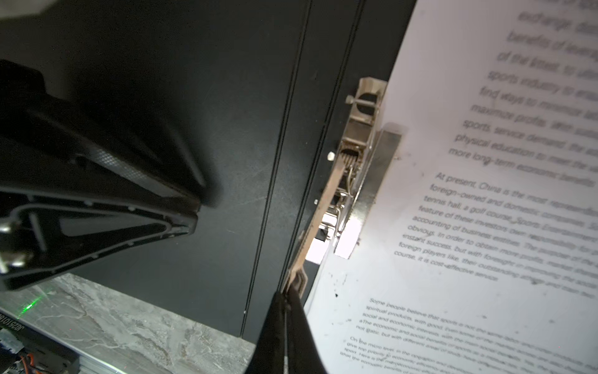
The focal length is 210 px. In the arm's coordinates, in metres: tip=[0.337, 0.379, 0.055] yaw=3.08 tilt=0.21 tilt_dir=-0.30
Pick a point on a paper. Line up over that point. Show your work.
Paper: pixel (464, 289)
Spot straight below the gripper: (296, 244)
Error right in the picture: about 0.096 m
Error up in the picture: about -0.013 m
Picture right, in the arm's axes = (cos(yaw), sin(yaw)) = (cos(3.08), sin(3.08)) = (-0.998, 0.062)
Picture up, in the arm's axes = (-sin(yaw), cos(yaw)) = (-0.062, -0.998)
Move = error right * picture right + error up * picture up = 0.096 * (-0.998, 0.062) + (-0.013) * (-0.062, -0.998) = (-0.095, 0.019) m
Goal = tip + move = (0.337, 0.379) + (-0.095, 0.019) = (0.242, 0.398) m
Distance to move = sqrt((-0.095)^2 + 0.019^2) = 0.097 m
Lined up to begin with (within 0.02 m)? 0.097 >= 0.02, so no
